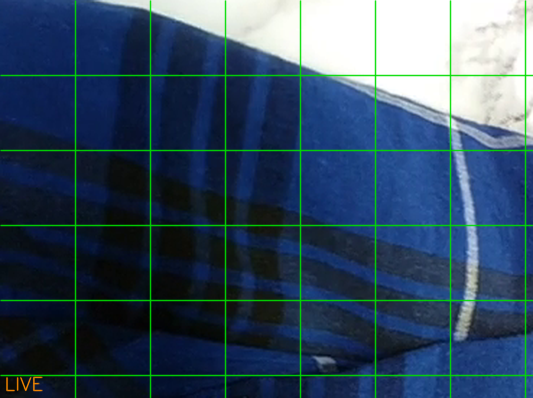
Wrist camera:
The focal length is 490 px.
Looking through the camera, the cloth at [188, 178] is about 9.0 centimeters away.
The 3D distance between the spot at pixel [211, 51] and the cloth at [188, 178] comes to 2.7 centimeters.
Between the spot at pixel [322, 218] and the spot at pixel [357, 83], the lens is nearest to the spot at pixel [322, 218].
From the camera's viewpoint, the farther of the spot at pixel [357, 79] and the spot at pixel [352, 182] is the spot at pixel [357, 79].
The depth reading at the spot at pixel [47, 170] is 7.4 centimeters.
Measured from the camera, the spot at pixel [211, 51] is 9.5 centimeters away.
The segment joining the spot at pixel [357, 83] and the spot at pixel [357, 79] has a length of 0.1 centimeters.
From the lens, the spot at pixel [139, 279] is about 8.3 centimeters away.
